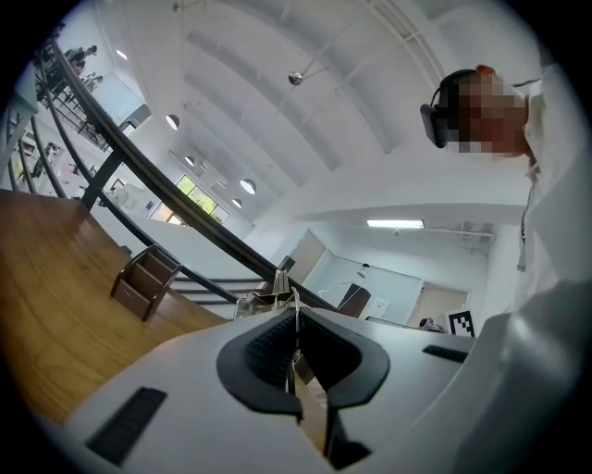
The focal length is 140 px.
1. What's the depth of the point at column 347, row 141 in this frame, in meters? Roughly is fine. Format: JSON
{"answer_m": 2.47}
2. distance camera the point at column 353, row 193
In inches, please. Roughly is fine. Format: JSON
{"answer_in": 77}
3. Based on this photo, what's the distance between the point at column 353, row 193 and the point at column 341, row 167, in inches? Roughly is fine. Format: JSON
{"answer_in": 61}
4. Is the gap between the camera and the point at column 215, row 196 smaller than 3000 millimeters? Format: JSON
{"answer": false}
